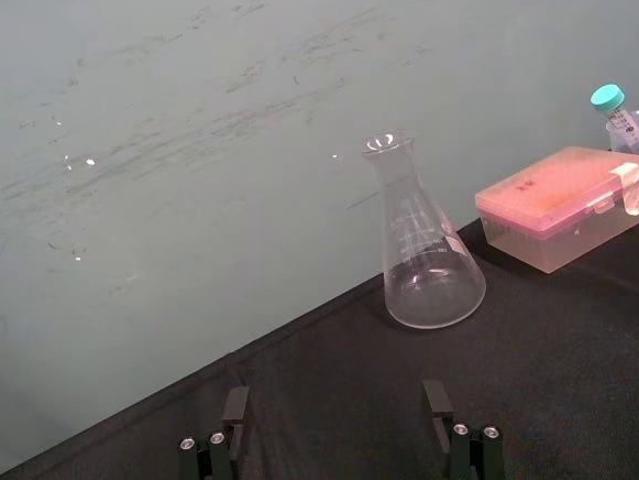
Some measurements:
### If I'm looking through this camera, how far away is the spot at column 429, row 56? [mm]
It's about 620 mm away.

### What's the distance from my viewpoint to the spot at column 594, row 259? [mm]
329 mm, roughly.

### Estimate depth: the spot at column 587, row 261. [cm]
The spot at column 587, row 261 sits about 33.0 cm away.

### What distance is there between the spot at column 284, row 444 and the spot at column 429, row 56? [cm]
Just about 54.7 cm.

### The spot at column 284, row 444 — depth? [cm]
29.6 cm.

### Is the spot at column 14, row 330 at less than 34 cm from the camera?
No.

